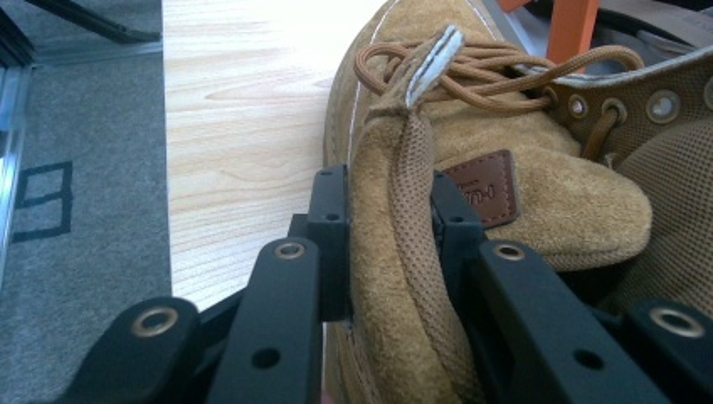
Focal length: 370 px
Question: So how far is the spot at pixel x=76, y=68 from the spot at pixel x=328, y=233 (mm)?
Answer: It comes to 1278 mm.

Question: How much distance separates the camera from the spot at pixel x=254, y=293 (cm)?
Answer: Looks like 6 cm.

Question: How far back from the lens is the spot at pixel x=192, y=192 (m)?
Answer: Depth: 0.22 m.

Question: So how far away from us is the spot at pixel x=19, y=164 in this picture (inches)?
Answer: About 35 in from the camera.

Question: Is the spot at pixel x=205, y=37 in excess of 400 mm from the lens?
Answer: no

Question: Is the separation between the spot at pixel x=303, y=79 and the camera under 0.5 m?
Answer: yes

